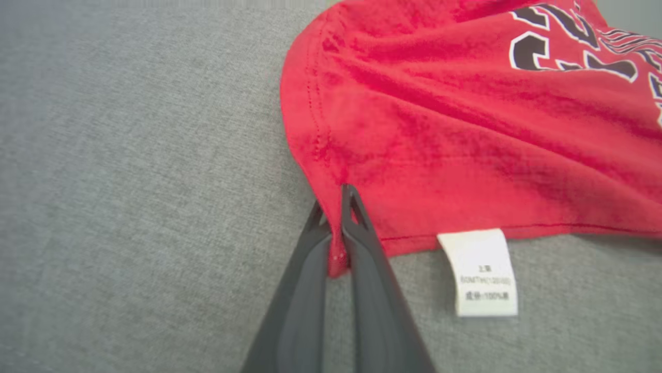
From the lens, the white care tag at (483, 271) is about 97 millimetres away.
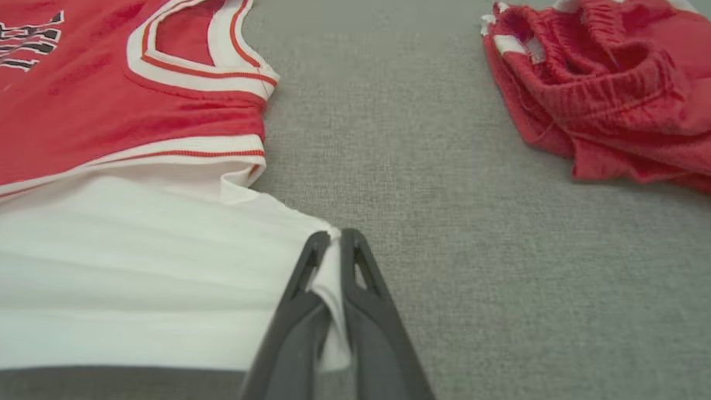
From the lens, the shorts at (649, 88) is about 156 millimetres away.
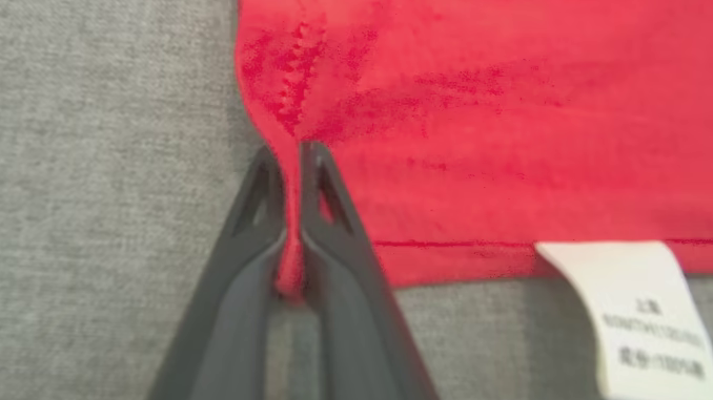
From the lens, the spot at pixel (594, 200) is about 121 millimetres away.
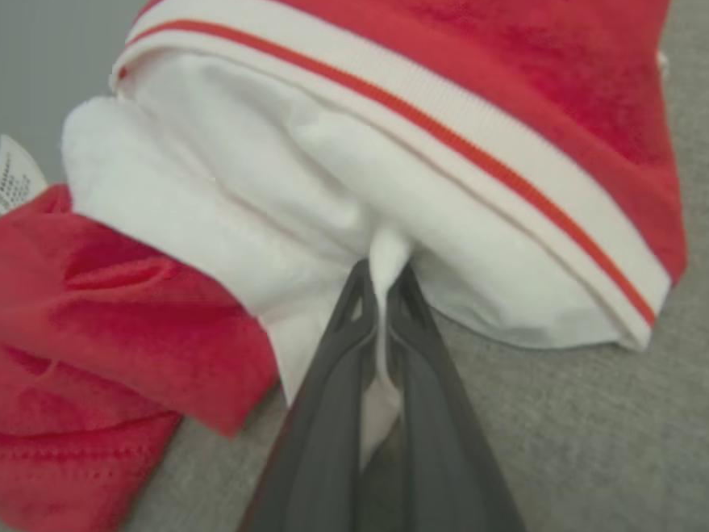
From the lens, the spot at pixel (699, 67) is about 130 millimetres away.
